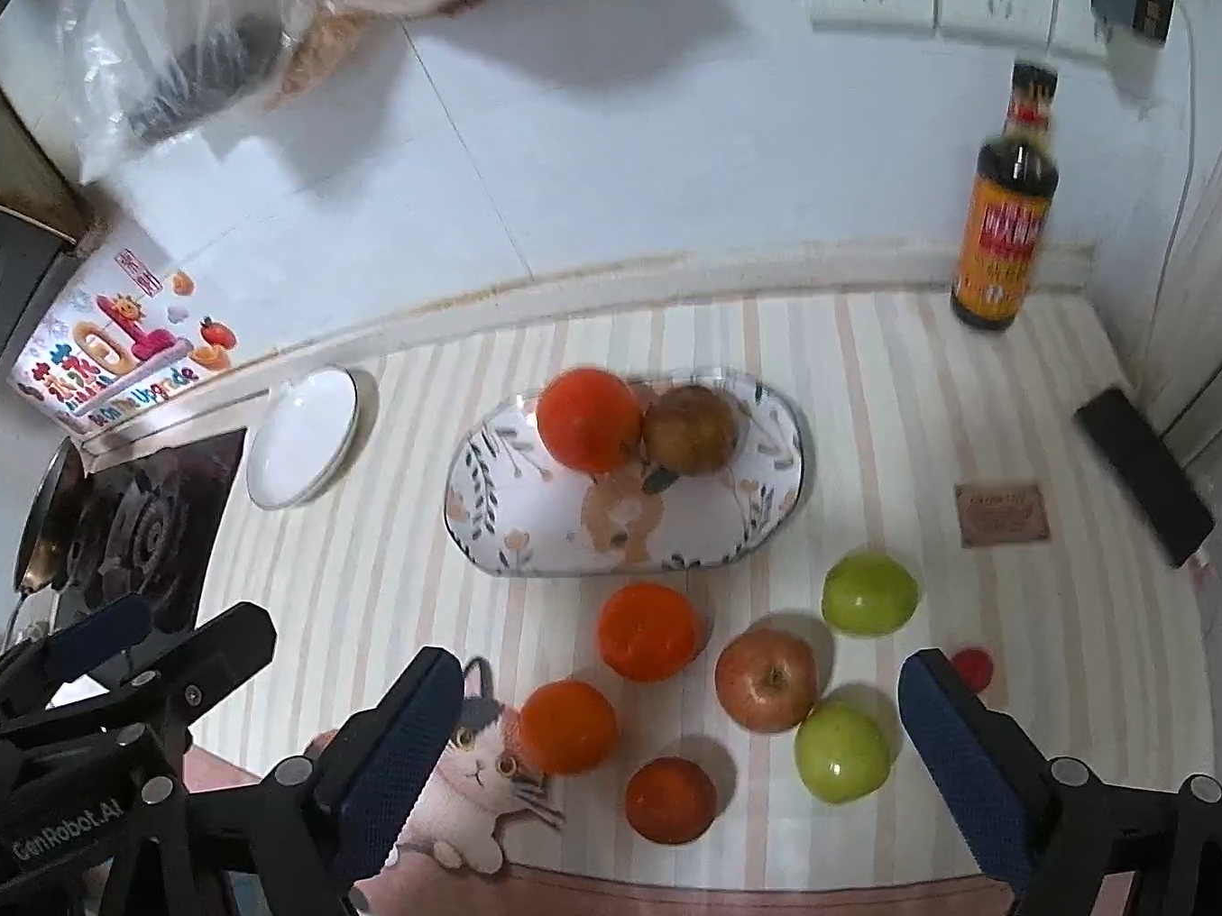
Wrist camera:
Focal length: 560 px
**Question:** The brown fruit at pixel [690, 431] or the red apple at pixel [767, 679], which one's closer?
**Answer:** the red apple

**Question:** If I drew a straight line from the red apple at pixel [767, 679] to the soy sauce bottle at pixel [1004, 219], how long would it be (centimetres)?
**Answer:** 35.7 cm

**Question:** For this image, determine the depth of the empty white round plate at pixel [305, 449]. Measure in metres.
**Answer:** 0.513 m

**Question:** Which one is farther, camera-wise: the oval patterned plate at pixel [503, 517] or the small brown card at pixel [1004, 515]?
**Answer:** the oval patterned plate

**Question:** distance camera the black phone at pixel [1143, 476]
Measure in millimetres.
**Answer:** 336 mm

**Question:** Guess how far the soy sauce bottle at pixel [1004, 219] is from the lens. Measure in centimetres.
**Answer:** 32.0 cm

